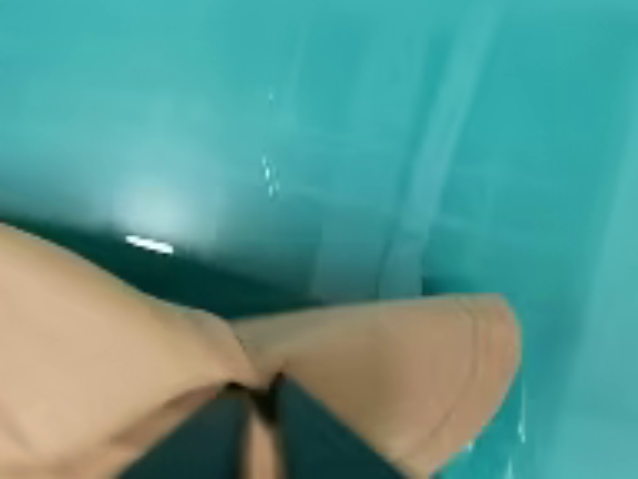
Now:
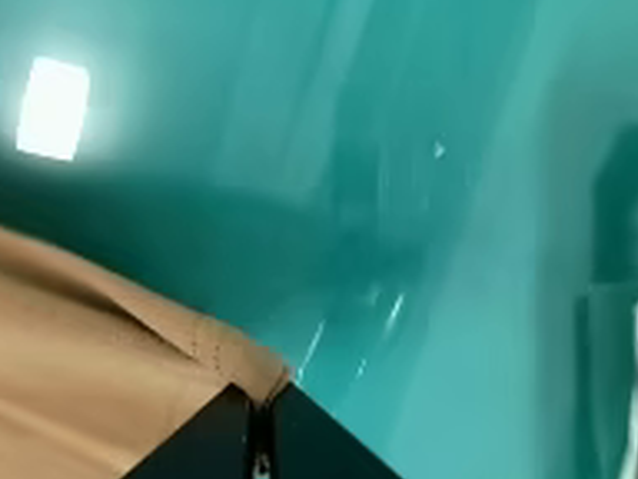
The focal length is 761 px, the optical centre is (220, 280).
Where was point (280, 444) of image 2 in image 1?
on the gripper
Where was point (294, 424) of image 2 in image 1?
on the gripper
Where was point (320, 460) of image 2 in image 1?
on the gripper
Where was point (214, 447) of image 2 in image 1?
on the gripper
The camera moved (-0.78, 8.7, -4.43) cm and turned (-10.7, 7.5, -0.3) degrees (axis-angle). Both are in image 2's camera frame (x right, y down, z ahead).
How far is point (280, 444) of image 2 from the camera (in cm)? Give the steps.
Same point in image 1: it moves with the camera, so can't triangulate
Depth ≈ 13.2 cm
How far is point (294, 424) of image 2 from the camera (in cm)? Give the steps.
Same point in image 1: it moves with the camera, so can't triangulate
Depth ≈ 13.9 cm
